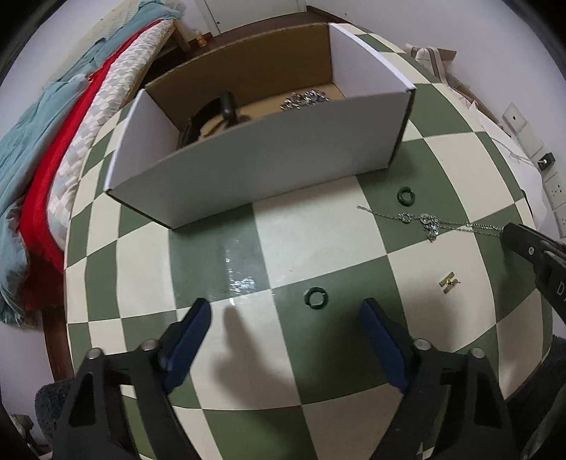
the spot at pixel (314, 236) depth	13.6 centimeters
can see the gold clasp	yep
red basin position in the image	not found
